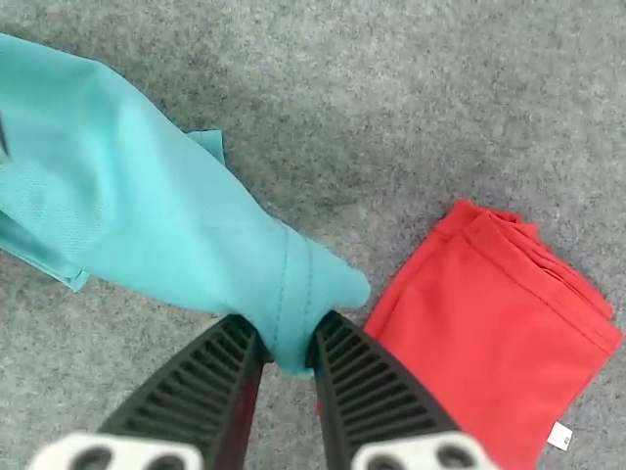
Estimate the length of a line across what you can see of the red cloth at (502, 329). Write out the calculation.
Actual span ~ 14.9 cm
Edges: (418, 248), (573, 399)
Apparent span = sqrt((573 - 418)**2 + (399 - 248)**2) = 216 px
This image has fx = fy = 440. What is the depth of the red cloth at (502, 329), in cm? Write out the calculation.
Distance from the camera = focal length * actual span / apparent span = 440 * 14.9 / 216 = 30.4 cm
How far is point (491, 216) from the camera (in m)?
0.265
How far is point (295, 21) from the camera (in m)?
0.271
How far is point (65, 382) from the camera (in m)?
0.263
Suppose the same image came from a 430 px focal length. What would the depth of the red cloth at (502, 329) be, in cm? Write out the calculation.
Distance from the camera = focal length * actual span / apparent span = 430 * 14.9 / 216 = 29.7 cm
